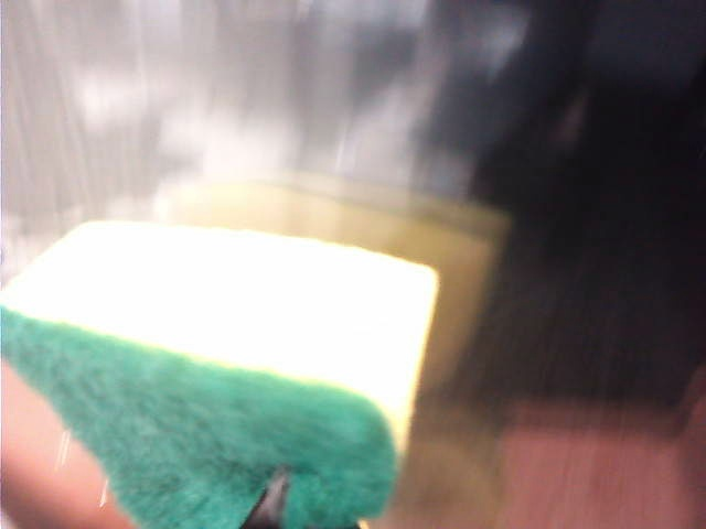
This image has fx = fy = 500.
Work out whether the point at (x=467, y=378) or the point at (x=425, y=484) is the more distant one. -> The point at (x=467, y=378).
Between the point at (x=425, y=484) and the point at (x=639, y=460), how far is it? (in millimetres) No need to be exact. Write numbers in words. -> Two hundred six millimetres.
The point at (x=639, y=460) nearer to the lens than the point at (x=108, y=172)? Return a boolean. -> True
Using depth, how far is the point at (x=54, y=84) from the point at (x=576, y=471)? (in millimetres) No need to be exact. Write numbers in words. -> Six hundred sixteen millimetres.
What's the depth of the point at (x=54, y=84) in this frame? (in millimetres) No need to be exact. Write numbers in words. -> Five hundred five millimetres.
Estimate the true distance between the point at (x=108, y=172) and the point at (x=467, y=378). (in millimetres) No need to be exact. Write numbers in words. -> Four hundred twenty-nine millimetres.
